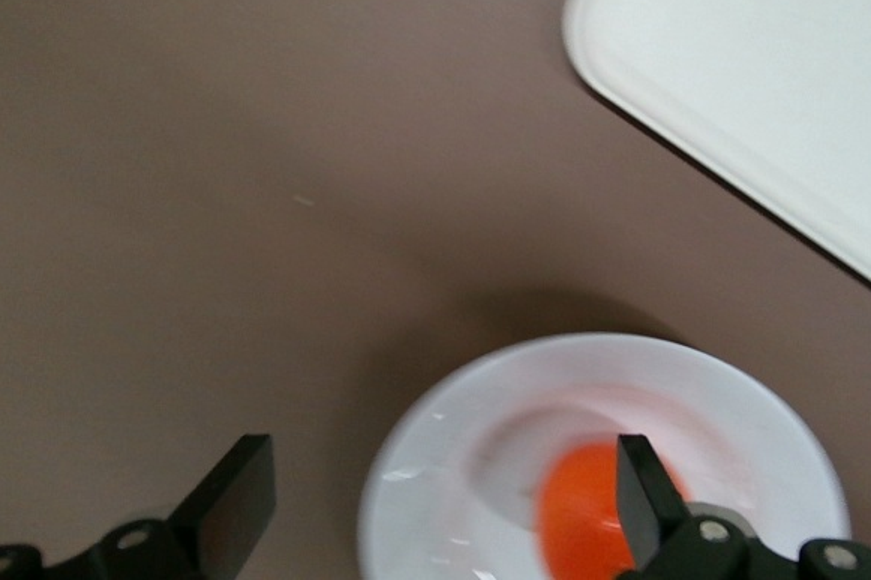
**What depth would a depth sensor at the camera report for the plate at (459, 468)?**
296 mm.

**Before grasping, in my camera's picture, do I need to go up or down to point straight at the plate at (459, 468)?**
Down.

